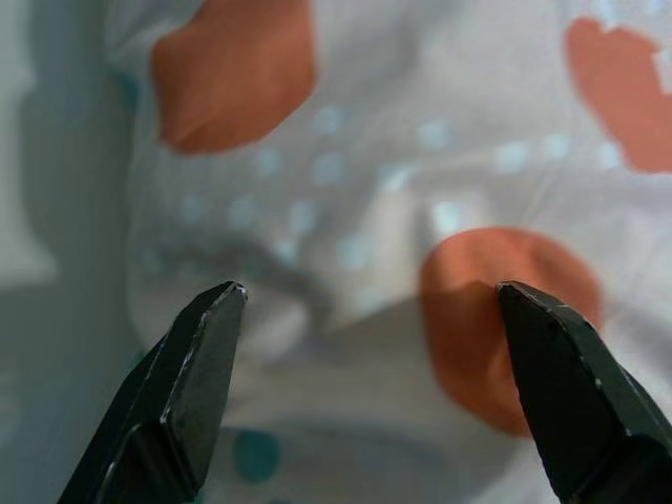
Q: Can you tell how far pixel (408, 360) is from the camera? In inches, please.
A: 4.3
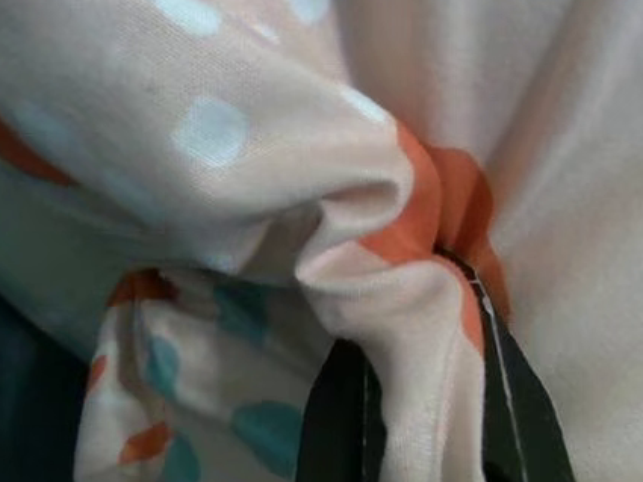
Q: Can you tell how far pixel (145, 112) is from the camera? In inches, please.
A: 2.7
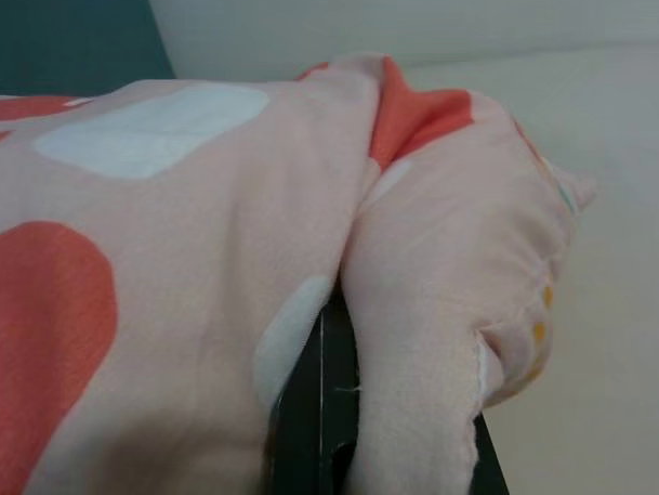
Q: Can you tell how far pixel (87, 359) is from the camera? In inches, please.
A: 2.5
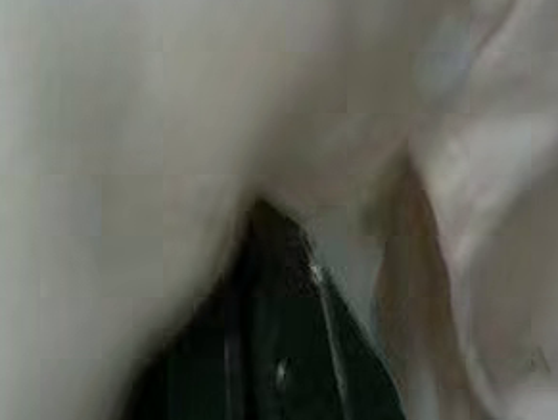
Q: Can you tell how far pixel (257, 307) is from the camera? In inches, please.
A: 3.0
